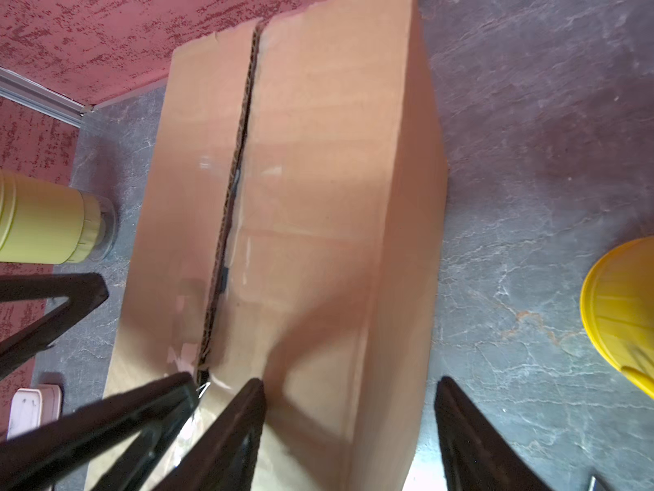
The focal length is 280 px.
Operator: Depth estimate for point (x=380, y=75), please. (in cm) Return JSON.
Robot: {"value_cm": 9.4}
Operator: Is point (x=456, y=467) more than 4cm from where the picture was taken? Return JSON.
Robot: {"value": true}
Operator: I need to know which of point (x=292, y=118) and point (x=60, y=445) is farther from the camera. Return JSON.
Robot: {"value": "point (x=292, y=118)"}
